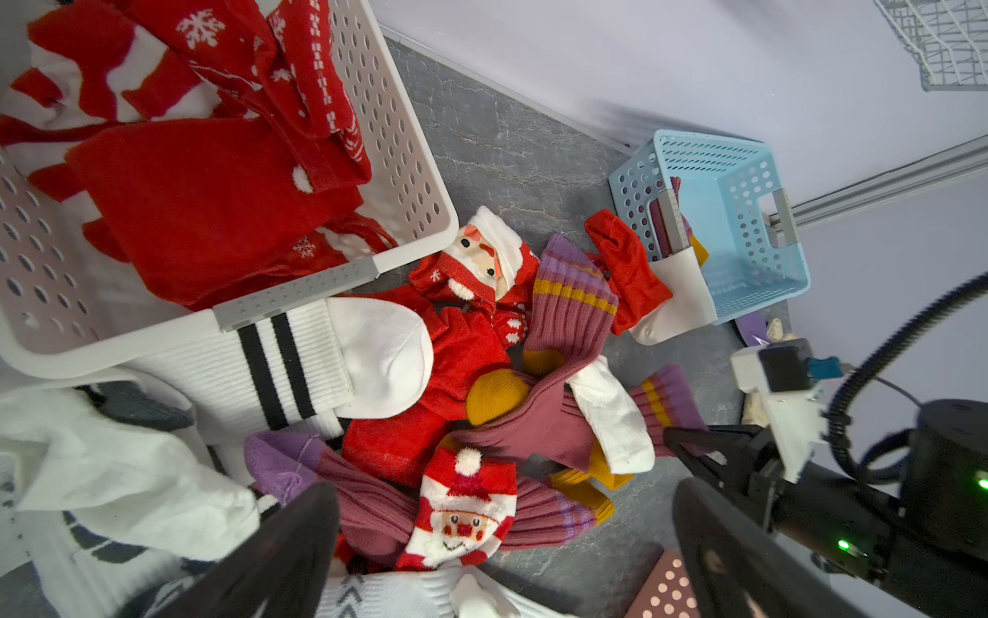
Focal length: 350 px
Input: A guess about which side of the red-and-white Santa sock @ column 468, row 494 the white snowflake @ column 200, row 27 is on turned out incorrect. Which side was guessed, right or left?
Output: Right
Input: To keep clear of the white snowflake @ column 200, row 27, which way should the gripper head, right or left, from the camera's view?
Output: Right
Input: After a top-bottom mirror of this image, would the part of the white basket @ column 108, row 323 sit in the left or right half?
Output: Left
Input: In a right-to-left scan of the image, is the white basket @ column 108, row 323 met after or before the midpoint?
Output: After
